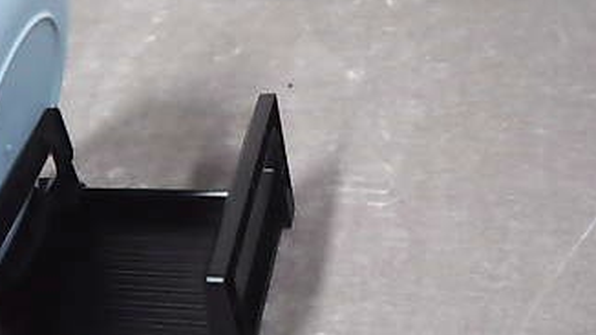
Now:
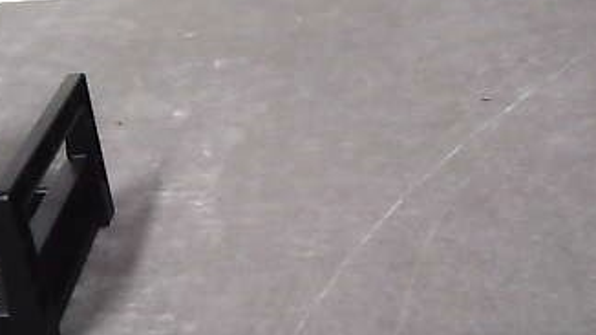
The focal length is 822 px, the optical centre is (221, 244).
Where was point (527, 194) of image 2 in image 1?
out of view
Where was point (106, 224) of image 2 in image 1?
[288, 225]
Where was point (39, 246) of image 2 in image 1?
[241, 290]
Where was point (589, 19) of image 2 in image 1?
out of view
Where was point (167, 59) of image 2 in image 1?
out of view
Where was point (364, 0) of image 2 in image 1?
out of view
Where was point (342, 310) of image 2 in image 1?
out of view
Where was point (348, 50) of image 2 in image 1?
out of view
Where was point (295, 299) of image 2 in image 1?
out of view
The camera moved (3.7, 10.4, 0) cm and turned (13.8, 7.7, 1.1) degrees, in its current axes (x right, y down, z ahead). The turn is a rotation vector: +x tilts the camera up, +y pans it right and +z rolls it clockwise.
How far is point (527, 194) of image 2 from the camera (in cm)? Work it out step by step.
Same point in image 1: out of view, so can't triangulate
Estimated depth ≈ 40.0 cm
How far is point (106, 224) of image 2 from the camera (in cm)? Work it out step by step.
Same point in image 1: (288, 225)
Lens distortion: small
With the camera's turn undone = (288, 225) rotated by (-13.8, -7.7, -1.1) degrees = (179, 426)
Disparity in y = 426 − 224 = 202 px
Pixels from centre = 426 − 244 = 182 px
Depth = (focal length × move down − pixels from centre × move ahead) ÷ disparity = (822 × 10.4 − 182 × 0) ÷ 202 = (8548.8 − 0) ÷ 202 = 8548.8 ÷ 202 = 42.3 cm
